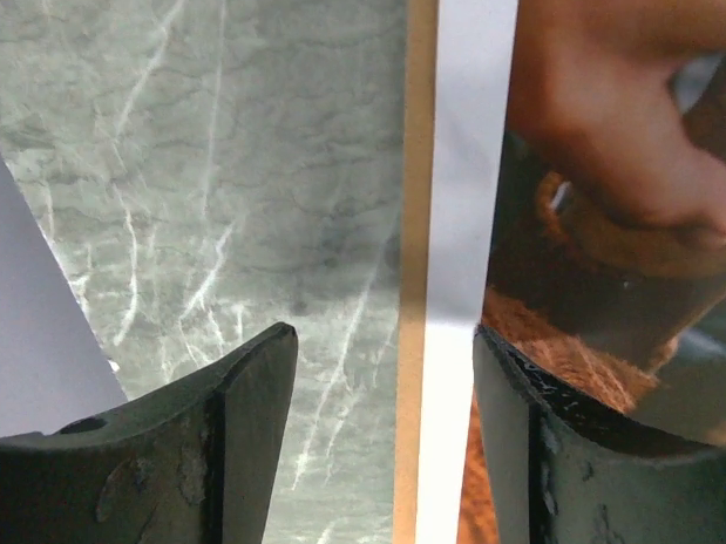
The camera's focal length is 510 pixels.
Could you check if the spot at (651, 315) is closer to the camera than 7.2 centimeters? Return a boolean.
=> false
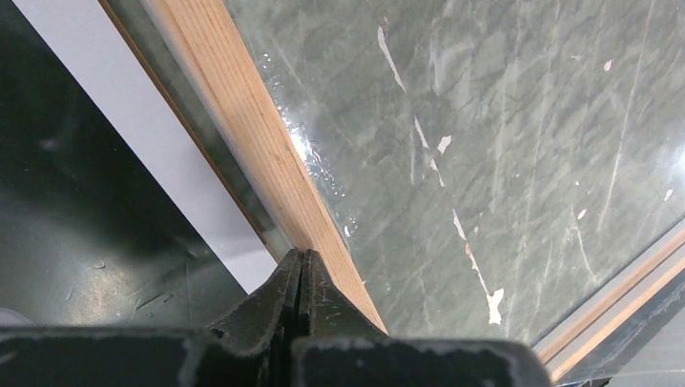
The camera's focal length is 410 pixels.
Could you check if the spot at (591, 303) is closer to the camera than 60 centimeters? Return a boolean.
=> true
